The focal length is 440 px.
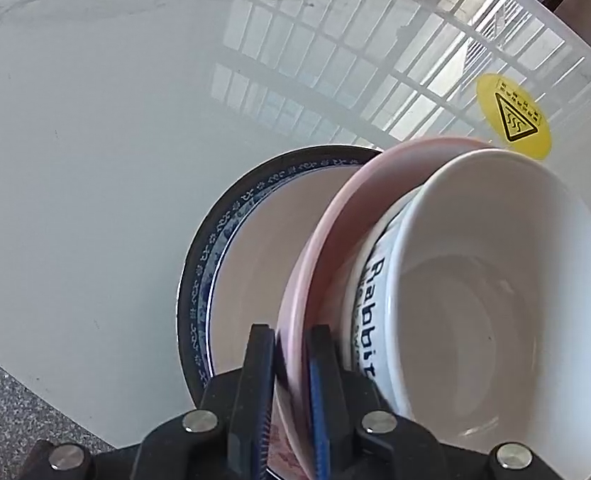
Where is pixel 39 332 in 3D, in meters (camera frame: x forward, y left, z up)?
(0.184, 0.125, -0.047)

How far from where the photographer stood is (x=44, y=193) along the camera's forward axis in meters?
0.21

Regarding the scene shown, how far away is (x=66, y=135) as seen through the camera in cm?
22.4

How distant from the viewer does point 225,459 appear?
2.92 inches

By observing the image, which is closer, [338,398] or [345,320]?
[338,398]

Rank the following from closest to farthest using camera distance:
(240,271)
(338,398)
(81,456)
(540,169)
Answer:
(81,456), (338,398), (540,169), (240,271)

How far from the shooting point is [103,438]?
178mm

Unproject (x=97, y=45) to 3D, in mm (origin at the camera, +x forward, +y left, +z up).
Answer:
(251, 134, 131)

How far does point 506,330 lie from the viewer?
0.16 metres

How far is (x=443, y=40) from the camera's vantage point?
14.54 inches

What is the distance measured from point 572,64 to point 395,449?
23.31 inches

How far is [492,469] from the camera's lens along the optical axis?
6.4 centimetres

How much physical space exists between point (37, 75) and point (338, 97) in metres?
0.21

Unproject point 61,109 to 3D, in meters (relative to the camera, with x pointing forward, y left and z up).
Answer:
(0.228, 0.142, 0.078)

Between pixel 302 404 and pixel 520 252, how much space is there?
0.10m

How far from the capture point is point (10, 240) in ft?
0.64

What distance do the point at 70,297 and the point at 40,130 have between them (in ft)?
0.34

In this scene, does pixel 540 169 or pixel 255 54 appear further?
pixel 255 54

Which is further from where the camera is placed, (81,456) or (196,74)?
(196,74)

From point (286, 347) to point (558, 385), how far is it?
115mm

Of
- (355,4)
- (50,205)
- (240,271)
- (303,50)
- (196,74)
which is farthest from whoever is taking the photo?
(355,4)

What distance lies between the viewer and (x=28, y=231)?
0.20 meters

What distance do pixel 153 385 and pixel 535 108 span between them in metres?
0.41
